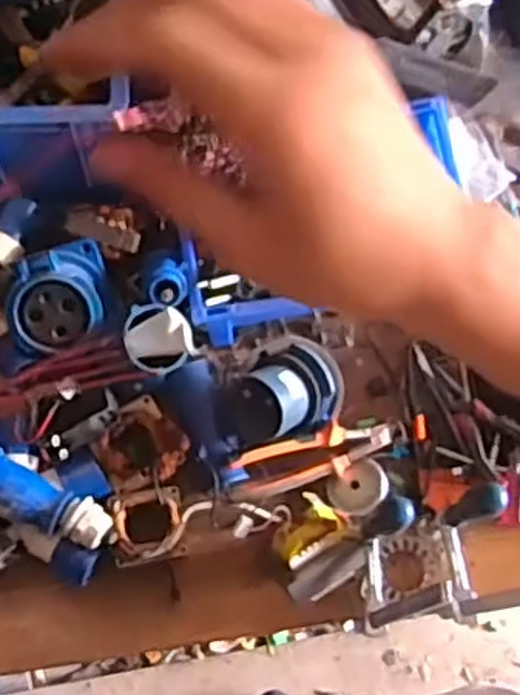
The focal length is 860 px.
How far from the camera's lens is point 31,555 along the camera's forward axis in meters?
0.866

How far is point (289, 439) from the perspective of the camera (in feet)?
2.825

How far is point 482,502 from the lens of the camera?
75.8 centimetres

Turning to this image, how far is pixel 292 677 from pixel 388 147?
1.391 meters

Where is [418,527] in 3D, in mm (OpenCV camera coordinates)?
(171, 194, 905)

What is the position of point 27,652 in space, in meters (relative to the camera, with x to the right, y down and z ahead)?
(-0.243, 0.318, 0.860)

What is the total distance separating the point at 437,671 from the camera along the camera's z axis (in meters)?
1.530

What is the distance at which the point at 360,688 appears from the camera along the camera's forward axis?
1.506m

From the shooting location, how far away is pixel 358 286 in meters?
0.278

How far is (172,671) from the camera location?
5.006ft

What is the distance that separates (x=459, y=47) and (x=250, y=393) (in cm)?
49.0

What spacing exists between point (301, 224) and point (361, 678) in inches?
55.82

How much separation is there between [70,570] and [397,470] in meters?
0.363

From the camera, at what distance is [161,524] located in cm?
85.6

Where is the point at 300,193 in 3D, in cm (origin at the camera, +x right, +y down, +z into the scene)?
(1.2, -4.4, 26.0)

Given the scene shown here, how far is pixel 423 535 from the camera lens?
0.900m
